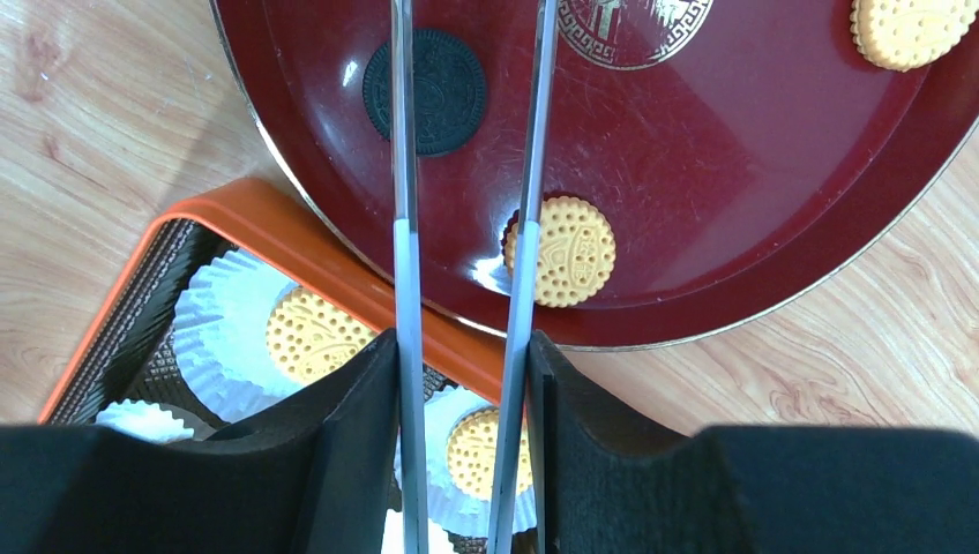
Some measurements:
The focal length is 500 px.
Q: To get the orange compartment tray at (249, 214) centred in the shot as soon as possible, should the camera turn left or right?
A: Left.
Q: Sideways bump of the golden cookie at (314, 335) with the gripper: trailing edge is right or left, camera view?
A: Right.
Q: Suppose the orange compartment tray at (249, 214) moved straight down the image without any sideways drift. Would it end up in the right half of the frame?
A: No.
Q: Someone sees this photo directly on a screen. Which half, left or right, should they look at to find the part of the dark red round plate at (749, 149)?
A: Right.
